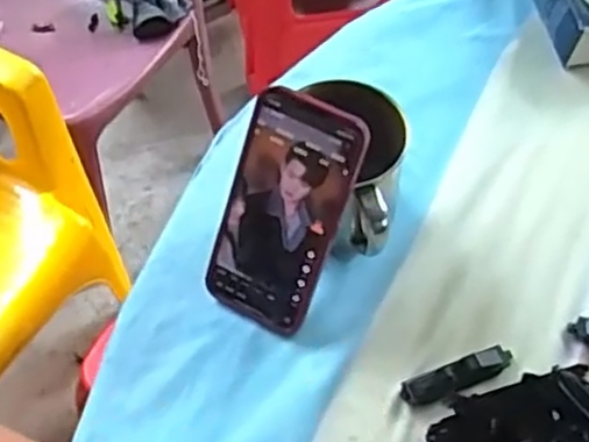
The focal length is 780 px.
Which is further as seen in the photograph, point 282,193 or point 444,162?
point 444,162

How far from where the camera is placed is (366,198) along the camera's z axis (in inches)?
20.64

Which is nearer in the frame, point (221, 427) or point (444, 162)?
point (221, 427)

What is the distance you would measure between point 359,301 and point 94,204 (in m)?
0.72

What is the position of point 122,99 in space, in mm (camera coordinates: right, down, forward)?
(-275, -195, 1255)

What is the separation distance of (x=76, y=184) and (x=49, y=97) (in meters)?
0.14

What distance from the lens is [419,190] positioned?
2.023 ft

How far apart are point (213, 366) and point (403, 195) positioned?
0.647 feet

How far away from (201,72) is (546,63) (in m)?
0.92

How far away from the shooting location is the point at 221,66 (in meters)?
2.09

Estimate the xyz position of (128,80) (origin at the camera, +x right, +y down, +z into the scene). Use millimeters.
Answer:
(-266, -225, 1259)

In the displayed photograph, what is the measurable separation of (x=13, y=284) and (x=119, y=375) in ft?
1.97

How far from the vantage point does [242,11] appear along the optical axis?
2020 millimetres

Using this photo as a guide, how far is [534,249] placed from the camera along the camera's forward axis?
1.937 feet

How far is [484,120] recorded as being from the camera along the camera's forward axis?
655 mm

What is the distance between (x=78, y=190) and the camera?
1179 millimetres

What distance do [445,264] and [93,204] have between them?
2.384ft

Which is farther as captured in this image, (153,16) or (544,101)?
(153,16)

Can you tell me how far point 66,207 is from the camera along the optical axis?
1179mm

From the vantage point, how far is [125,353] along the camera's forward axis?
1.807 ft

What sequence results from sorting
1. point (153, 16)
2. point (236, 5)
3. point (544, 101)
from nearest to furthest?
1. point (544, 101)
2. point (153, 16)
3. point (236, 5)

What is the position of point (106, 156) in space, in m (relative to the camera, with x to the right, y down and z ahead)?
(-0.422, -0.145, 1.765)

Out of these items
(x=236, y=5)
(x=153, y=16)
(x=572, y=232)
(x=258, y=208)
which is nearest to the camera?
(x=572, y=232)
